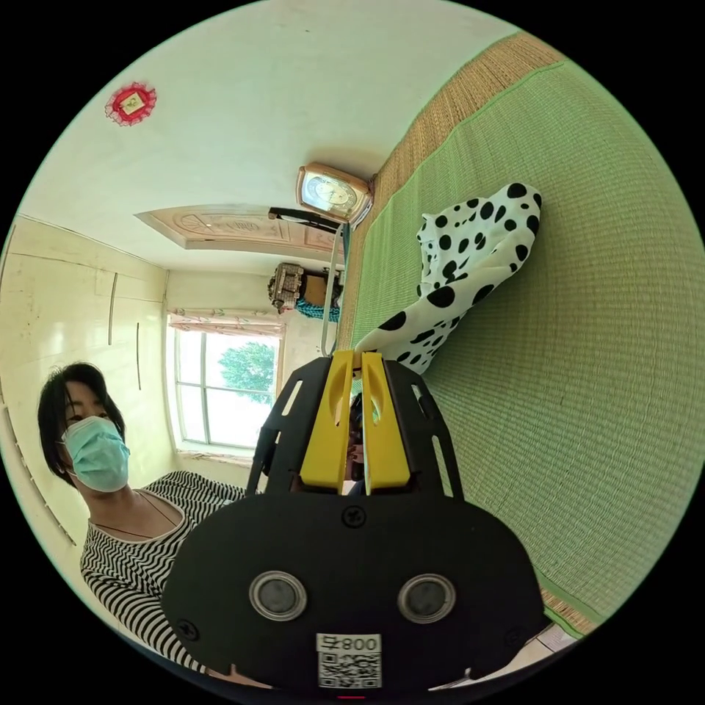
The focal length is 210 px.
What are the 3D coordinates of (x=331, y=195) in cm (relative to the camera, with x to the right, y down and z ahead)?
(-8.9, -74.3, 76.9)

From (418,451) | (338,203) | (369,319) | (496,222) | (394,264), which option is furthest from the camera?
(338,203)

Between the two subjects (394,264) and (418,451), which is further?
(394,264)

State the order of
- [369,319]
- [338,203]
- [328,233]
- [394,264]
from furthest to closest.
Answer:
[328,233] → [338,203] → [369,319] → [394,264]

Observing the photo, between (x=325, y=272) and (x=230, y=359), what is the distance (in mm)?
1974

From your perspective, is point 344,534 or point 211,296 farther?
point 211,296

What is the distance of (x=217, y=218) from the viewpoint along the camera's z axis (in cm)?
112.4

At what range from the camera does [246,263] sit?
2098 millimetres

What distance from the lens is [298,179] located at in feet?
2.15

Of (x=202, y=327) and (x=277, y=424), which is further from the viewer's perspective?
(x=202, y=327)

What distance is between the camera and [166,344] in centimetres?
249.0

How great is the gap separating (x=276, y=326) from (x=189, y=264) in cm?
150.6

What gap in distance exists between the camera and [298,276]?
2.06 metres

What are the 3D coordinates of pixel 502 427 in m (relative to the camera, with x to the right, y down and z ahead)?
(0.163, 0.073, 0.180)

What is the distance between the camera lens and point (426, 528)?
1.62 inches

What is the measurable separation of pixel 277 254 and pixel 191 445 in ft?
11.91

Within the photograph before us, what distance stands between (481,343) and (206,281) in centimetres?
329.7

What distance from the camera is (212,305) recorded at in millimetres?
2506

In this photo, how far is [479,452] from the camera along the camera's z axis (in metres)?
0.20

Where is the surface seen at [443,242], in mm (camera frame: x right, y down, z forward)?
(138, -172, 261)

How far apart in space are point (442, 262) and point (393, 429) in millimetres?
287

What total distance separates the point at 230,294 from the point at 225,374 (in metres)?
1.27

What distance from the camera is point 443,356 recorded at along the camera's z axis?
0.29m
